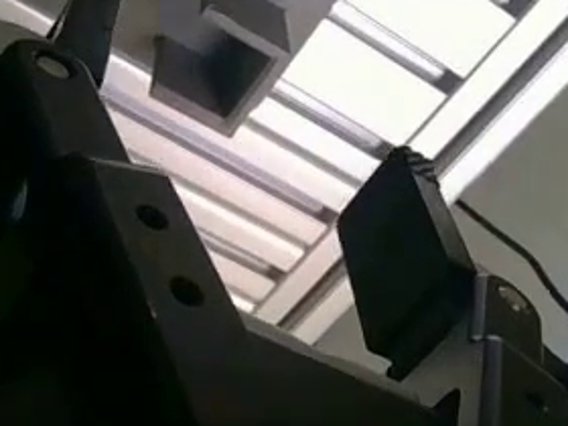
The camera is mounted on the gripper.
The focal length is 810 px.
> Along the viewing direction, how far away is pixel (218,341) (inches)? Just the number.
2.9
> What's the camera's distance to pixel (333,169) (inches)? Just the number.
13.5
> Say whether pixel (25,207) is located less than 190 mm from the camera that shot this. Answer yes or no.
Yes
